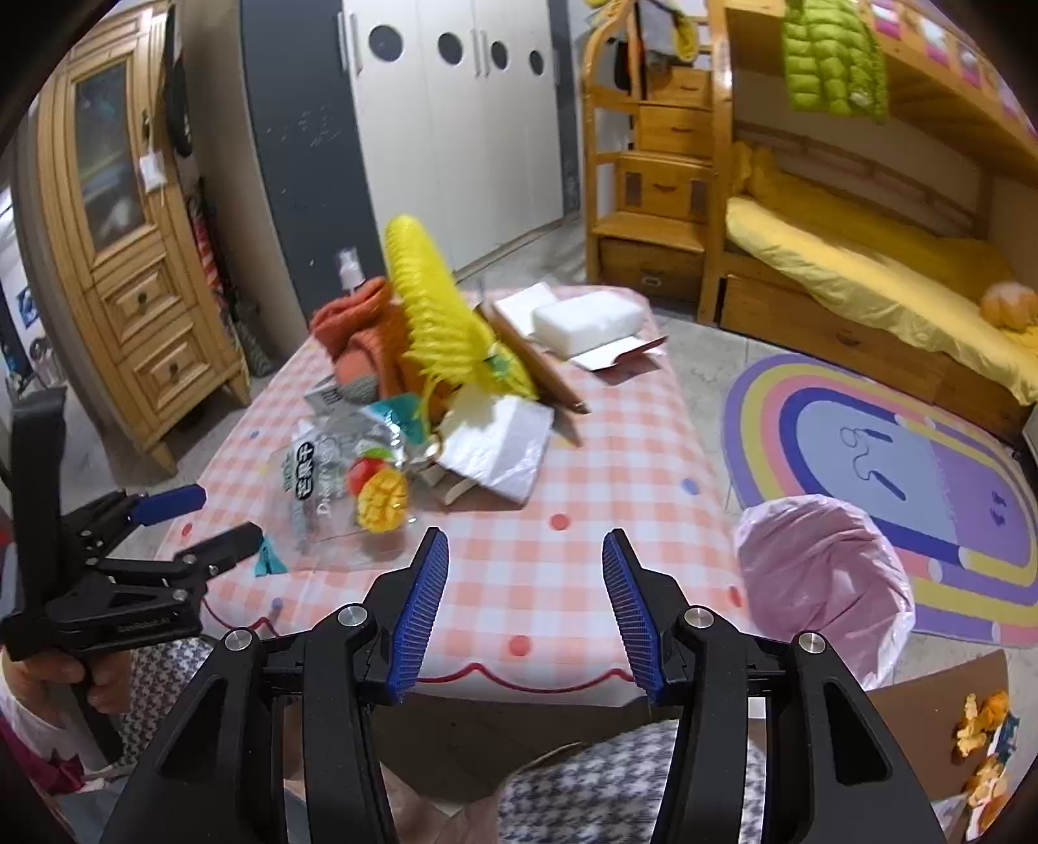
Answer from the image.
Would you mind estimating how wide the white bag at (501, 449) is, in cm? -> 7.0cm
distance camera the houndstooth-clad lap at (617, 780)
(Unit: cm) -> 13.0cm
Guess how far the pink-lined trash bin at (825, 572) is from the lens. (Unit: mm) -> 405mm
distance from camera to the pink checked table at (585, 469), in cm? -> 27.3cm
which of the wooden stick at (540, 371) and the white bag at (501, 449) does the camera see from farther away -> The wooden stick
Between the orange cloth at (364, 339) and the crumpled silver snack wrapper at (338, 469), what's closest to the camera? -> The crumpled silver snack wrapper
